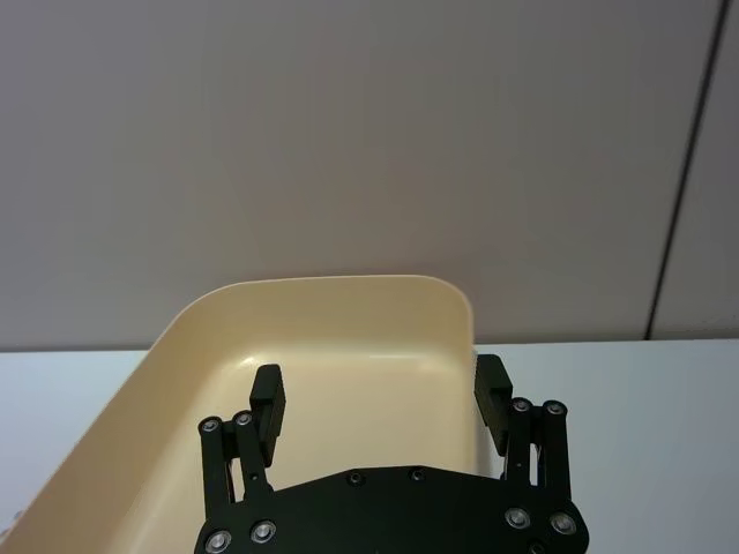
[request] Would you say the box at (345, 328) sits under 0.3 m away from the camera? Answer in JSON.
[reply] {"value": false}
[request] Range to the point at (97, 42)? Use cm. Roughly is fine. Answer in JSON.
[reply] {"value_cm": 29}
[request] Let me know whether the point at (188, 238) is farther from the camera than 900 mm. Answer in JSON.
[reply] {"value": false}
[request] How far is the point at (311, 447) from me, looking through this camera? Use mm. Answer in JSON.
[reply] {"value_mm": 354}
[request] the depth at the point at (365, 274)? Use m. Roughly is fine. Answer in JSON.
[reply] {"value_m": 0.38}
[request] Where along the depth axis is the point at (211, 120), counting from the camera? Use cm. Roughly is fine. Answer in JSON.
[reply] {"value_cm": 31}
